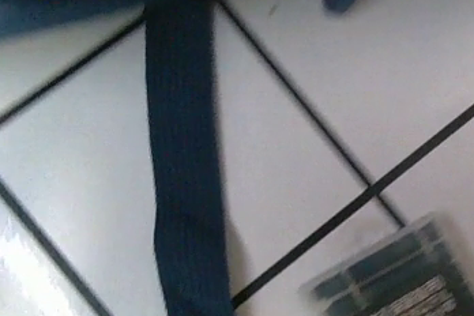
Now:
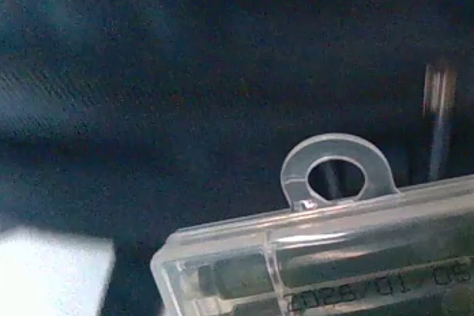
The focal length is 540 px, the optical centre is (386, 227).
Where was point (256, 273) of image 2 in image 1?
moved
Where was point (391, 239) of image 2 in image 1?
moved
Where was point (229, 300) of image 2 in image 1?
moved
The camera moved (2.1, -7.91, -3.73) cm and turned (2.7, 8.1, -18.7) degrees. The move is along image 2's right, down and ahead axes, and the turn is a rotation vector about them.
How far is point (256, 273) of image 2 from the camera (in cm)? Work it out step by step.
Same point in image 1: it moved, so can't triangulate
Estimated depth ≈ 7.1 cm
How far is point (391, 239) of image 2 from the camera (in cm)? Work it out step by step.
Same point in image 1: it moved, so can't triangulate
Estimated depth ≈ 7.0 cm
